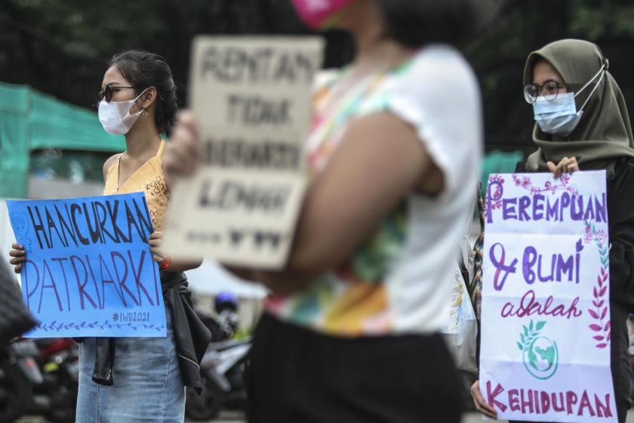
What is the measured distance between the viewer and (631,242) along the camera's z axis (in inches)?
281

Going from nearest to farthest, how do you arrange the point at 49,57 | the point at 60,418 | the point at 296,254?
the point at 296,254 < the point at 60,418 < the point at 49,57

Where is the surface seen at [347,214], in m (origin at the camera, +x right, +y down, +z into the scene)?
(0.05, 0.01, 3.35)

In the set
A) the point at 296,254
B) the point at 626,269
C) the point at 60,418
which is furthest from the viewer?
the point at 60,418

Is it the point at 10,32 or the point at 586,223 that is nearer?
the point at 586,223

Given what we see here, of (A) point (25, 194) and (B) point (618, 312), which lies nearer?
(B) point (618, 312)

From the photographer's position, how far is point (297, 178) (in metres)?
3.45

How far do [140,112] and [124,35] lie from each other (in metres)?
30.8

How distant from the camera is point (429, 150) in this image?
3435 mm

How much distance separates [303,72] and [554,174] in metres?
3.91

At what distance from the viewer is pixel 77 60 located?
36655 millimetres

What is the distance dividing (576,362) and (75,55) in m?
28.3

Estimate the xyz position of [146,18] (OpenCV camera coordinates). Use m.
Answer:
(-3.26, -3.69, 37.05)

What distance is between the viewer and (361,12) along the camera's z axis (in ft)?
12.4

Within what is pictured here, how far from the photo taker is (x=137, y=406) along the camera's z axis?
22.4 feet

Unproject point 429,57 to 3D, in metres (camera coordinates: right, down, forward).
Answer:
(0.21, -0.29, 3.61)

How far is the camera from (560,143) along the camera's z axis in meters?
7.56

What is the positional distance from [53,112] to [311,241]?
63.8 ft

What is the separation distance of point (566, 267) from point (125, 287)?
1.63 m

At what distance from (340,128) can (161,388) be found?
342 cm

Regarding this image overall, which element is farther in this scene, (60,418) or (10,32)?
(10,32)

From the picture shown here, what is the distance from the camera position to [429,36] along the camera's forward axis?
3646 millimetres

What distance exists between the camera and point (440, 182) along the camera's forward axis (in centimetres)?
353
